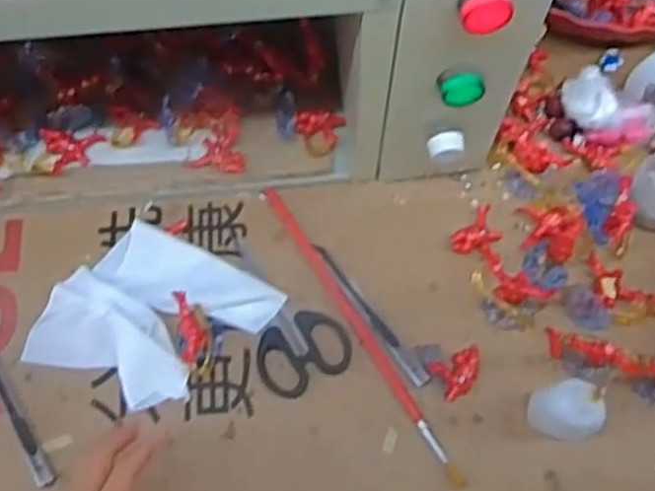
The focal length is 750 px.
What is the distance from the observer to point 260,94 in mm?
603

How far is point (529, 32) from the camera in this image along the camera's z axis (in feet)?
1.472

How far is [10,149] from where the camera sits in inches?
23.37

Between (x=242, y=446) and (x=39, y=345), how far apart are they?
17.3 cm

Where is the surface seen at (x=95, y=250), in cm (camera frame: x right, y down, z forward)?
(-18.6, 0.4, 59.6)

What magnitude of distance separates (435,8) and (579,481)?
0.338 meters

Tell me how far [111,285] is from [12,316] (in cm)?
8.2

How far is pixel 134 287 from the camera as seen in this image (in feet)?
1.915

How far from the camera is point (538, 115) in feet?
2.074

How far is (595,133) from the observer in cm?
61.2

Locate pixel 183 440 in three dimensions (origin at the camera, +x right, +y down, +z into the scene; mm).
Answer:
(-103, 139, 542)

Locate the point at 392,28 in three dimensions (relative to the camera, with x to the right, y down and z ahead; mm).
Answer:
(37, -125, 428)

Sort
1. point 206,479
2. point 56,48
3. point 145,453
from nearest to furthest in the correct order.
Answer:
point 145,453
point 206,479
point 56,48

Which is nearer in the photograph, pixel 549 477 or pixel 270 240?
pixel 549 477

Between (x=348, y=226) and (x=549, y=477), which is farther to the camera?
(x=348, y=226)

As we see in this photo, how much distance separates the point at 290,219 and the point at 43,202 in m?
0.200

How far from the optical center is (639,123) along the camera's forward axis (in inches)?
24.12

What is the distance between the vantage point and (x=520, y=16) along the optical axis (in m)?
0.429

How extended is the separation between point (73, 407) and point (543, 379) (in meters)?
0.343

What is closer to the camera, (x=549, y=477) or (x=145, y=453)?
(x=145, y=453)

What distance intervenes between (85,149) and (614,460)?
1.509ft

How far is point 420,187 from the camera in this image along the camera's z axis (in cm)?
61.6

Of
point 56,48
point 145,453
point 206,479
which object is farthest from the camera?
point 56,48
